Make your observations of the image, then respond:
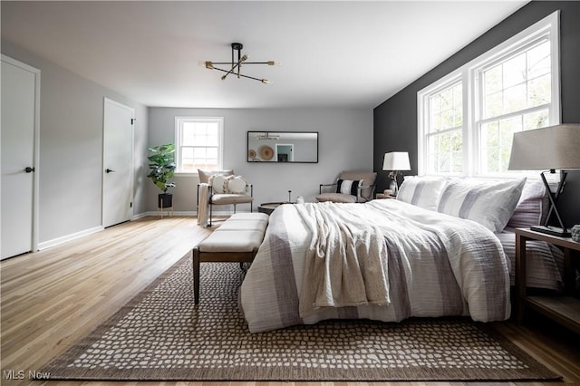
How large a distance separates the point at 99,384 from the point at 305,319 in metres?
1.04

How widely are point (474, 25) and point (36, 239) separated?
210 inches

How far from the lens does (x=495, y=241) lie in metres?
1.77

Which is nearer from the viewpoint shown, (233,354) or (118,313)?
(233,354)

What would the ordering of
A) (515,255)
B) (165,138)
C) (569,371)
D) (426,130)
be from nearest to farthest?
1. (569,371)
2. (515,255)
3. (426,130)
4. (165,138)

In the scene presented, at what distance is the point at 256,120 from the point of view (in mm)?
6352

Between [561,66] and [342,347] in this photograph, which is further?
[561,66]

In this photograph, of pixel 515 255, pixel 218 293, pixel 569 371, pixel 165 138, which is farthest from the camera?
pixel 165 138

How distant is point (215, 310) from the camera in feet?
6.40

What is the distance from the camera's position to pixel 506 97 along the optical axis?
108 inches

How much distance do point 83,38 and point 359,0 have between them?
2876 millimetres

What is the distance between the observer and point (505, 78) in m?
2.76

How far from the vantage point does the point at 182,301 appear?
210 centimetres

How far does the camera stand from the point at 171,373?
133 centimetres

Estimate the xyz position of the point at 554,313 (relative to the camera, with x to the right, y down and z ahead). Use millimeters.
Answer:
(1415, 648, 1522)

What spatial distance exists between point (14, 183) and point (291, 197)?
14.9ft

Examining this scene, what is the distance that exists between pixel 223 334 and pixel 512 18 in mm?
3516

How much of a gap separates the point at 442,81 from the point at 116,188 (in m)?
5.43

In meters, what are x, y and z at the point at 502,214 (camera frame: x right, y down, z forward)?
(1.54, 0.15, 2.06)

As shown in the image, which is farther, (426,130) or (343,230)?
(426,130)

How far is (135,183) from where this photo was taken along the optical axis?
5.78 meters

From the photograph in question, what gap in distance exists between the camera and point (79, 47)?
3270mm

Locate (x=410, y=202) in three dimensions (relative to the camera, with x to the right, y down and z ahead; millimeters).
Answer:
(1362, 108, 3225)
